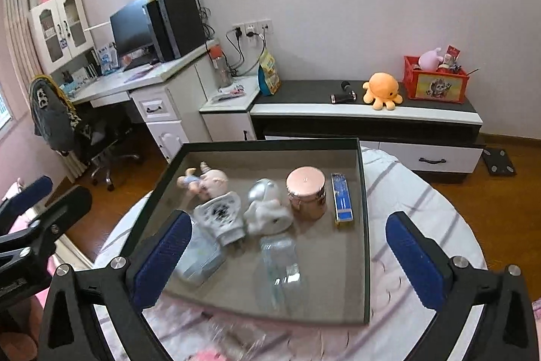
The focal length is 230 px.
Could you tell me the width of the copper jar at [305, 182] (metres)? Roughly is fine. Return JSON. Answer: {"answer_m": 0.04}
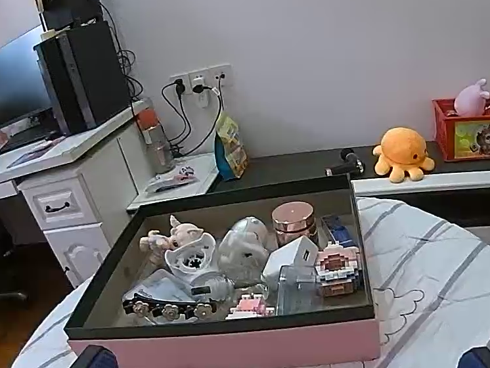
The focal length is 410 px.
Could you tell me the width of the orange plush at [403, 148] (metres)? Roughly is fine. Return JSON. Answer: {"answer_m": 0.15}
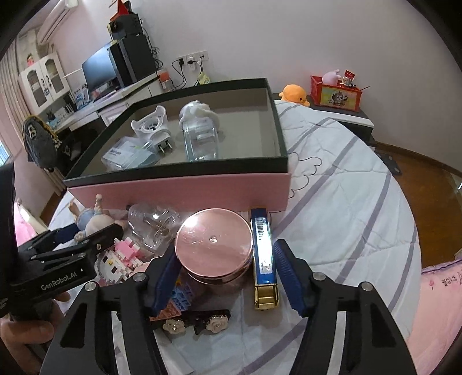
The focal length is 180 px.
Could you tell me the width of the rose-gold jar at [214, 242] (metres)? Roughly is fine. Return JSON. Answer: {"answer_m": 0.04}
